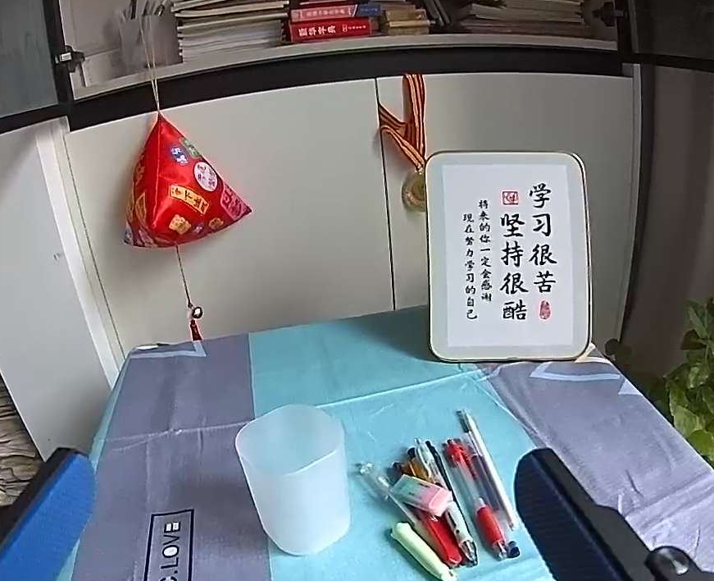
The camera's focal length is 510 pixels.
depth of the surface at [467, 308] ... 0.568 metres.
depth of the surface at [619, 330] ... 1.059 metres.
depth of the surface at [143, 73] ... 0.708 metres.
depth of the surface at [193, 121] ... 0.734 metres.
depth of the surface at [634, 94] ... 0.831 metres.
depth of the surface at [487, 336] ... 0.564 metres.
